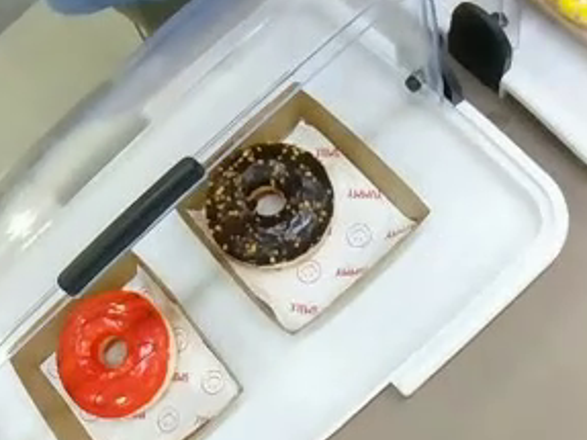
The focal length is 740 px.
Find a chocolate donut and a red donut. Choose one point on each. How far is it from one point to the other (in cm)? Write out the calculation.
Chocolate donut: at (271, 193), depth ≈ 52.5 cm
Red donut: at (117, 340), depth ≈ 54.6 cm
Difference in the image plane ≈ 15.5 cm
Depth difference = 54.6 − 52.5 = 2.1 cm
Distance = √(difference in the image plane² + depth difference²) = √(15.5² + 2.1²) = 15.6 cm
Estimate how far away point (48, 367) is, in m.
0.557
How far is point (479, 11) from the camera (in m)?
0.461
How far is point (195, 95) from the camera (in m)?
0.380
